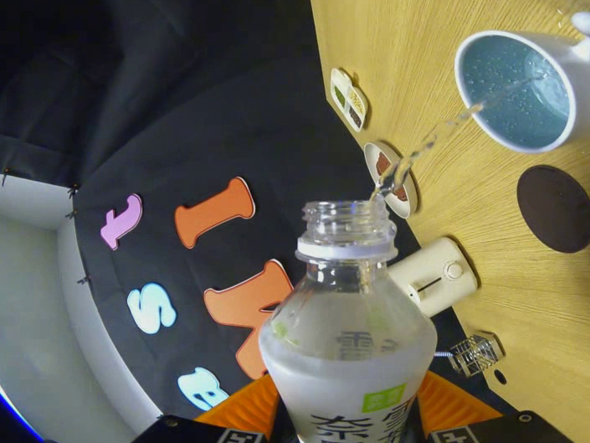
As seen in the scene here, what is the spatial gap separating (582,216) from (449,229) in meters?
0.288

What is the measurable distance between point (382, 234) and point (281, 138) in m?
0.835

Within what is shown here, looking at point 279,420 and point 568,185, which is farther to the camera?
point 568,185

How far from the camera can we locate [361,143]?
2.255 ft

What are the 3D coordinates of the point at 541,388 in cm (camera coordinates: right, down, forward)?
(39.2, 31.3, 22.4)

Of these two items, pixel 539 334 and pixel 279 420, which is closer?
pixel 279 420

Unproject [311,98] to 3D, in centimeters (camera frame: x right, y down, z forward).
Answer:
(3.7, -48.8, 86.1)

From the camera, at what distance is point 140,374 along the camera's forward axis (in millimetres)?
894

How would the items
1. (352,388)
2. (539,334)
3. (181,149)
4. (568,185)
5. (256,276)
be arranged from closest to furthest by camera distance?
(352,388), (568,185), (539,334), (256,276), (181,149)

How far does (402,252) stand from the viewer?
0.691 meters

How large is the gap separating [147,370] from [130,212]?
75.1 cm

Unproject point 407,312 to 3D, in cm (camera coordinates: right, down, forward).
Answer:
(3.7, 3.5, 8.1)

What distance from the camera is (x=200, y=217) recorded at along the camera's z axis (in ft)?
2.891

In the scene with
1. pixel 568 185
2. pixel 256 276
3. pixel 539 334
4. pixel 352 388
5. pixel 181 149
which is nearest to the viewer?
pixel 352 388

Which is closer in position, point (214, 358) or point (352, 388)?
point (352, 388)

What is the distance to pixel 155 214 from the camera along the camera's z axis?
948 millimetres

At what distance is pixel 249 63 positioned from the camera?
93.9cm

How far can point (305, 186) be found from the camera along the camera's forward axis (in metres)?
0.801

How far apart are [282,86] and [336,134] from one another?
0.328 metres

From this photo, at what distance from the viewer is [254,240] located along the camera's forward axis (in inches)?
31.88

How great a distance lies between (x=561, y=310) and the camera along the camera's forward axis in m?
0.178

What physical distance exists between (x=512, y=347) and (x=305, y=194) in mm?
679
